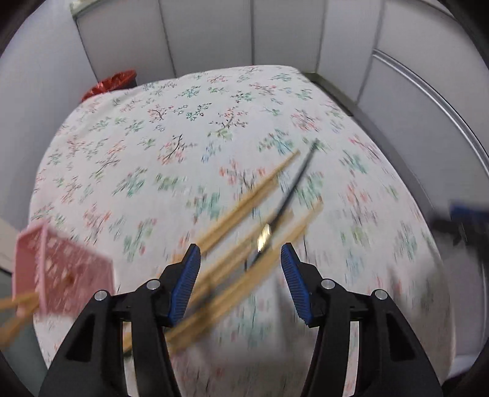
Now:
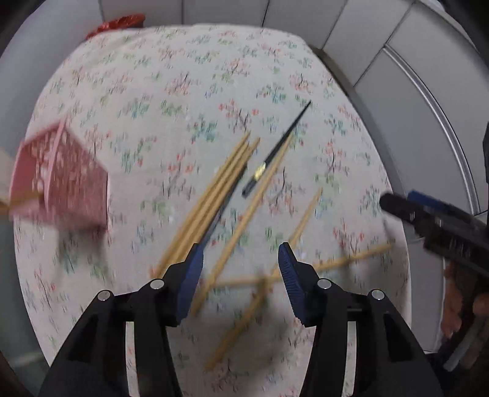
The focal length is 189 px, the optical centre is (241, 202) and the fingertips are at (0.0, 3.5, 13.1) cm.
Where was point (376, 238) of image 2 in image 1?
[414, 282]
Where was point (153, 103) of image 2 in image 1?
[148, 177]
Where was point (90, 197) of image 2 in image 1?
[95, 287]
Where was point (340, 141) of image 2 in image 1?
[361, 182]
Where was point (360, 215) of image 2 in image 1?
[396, 264]
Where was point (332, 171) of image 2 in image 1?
[359, 222]
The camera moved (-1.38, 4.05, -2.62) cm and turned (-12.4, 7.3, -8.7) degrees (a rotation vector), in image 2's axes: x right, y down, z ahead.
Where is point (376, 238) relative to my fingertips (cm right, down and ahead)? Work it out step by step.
In image 1: (414, 282)
Lens distortion: too large to triangulate
Estimated depth: about 20.2 cm
Right of the camera: about 18.1 cm
Down from the camera: about 4.9 cm
From the fingertips = (right, down, depth) - fingertips = (18.1, 4.9, 20.2) - (0.0, 3.5, 13.1) = (18.1, 1.4, 7.1) cm
Would the fingertips close on that exact spot? no
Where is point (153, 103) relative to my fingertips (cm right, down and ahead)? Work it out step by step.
In image 1: (148, 177)
Lens distortion: too large to triangulate
Estimated depth: about 21.6 cm
Right of the camera: about -12.1 cm
Down from the camera: about -13.6 cm
From the fingertips = (right, down, depth) - fingertips = (-12.1, -13.6, 21.6) - (0.0, 3.5, 13.1) = (-12.1, -17.1, 8.5) cm
Would the fingertips close on that exact spot? no
